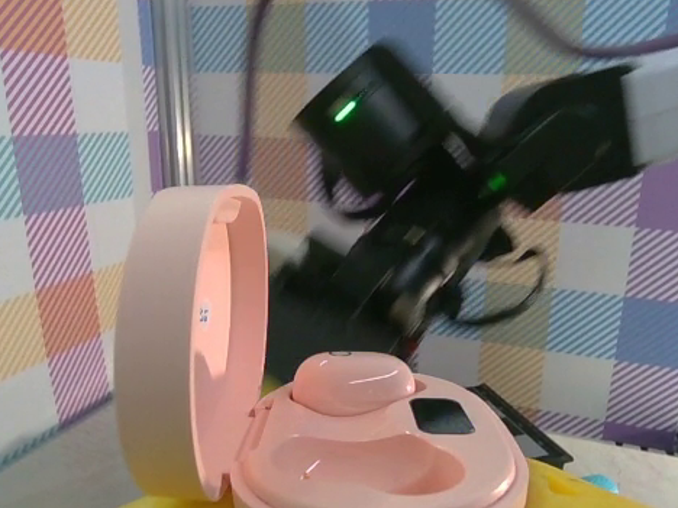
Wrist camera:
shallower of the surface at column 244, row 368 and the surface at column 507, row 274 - the surface at column 244, row 368
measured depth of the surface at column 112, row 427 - 701 mm
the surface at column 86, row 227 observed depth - 753 mm
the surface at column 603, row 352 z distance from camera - 715 mm
